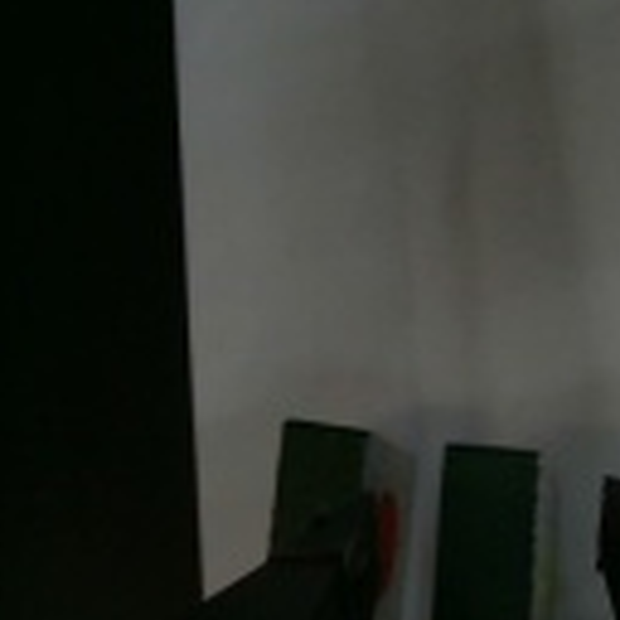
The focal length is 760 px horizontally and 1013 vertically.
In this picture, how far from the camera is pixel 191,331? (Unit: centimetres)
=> 21.9 cm
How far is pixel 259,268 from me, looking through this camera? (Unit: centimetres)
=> 21.4 cm
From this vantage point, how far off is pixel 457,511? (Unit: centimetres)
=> 15.3 cm
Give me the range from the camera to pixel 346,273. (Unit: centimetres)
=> 20.3 cm
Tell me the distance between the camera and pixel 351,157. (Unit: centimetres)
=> 20.9 cm
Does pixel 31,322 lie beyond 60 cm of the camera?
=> No
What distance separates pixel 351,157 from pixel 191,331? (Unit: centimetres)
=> 5.7 cm
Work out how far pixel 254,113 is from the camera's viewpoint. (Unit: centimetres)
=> 22.4 cm
